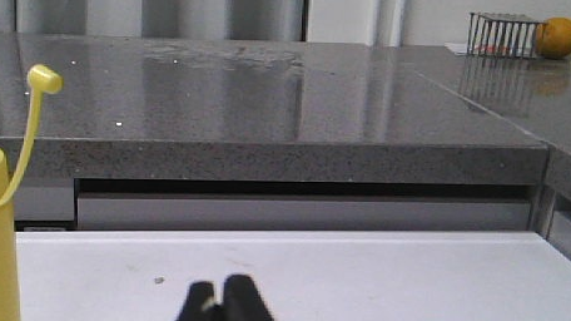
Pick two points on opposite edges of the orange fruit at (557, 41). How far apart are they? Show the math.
Actual size ≈ 6.6 cm
Opposite edges: (557, 18), (557, 58)
Size in the image = 58 - 18 = 40 px
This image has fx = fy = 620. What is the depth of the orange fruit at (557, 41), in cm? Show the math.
Depth = focal length · actual size / size in the image = 620 · 6.6 / 40 = 102.3 cm
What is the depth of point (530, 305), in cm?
50.1
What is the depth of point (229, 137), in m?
0.59
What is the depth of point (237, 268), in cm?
54.1
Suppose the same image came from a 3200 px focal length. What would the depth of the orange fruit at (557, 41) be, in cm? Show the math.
Depth = focal length · actual size / size in the image = 3200 · 6.6 / 40 = 528.0 cm
